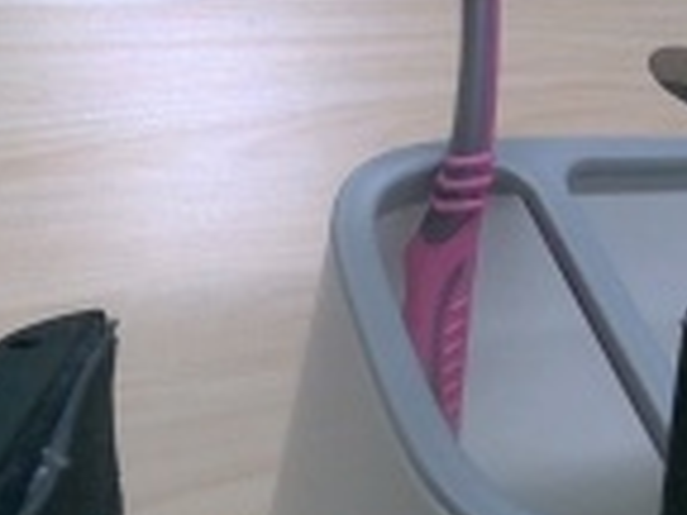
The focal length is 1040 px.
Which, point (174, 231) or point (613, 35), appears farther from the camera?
point (613, 35)

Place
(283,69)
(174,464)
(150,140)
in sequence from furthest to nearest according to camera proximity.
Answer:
1. (283,69)
2. (150,140)
3. (174,464)

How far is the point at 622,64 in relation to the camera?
16.90 inches

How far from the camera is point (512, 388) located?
0.623ft

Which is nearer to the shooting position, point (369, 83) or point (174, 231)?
point (174, 231)

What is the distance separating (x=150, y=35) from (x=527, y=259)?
0.789 ft

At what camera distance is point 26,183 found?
305 millimetres

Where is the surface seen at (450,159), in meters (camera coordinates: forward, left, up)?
(0.157, -0.016, 0.014)

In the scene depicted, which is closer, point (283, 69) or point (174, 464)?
point (174, 464)

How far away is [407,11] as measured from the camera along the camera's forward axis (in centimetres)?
42.5

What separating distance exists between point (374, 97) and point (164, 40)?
0.078 meters

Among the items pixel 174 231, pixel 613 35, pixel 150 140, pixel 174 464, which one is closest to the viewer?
pixel 174 464

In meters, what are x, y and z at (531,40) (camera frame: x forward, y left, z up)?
(0.429, -0.076, 0.087)

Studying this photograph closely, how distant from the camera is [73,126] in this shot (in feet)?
1.079

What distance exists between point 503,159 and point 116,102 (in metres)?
0.209

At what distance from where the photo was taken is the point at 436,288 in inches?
6.18

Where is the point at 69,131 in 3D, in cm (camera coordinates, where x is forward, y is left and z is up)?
(32.7, 8.7, 4.0)

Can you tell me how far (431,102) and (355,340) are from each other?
0.259m

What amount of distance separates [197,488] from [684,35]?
32.1 cm

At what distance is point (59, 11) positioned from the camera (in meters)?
0.375

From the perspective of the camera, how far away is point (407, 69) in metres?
0.393

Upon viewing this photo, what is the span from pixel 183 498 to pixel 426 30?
0.239 m

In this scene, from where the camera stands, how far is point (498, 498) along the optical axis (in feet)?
0.379
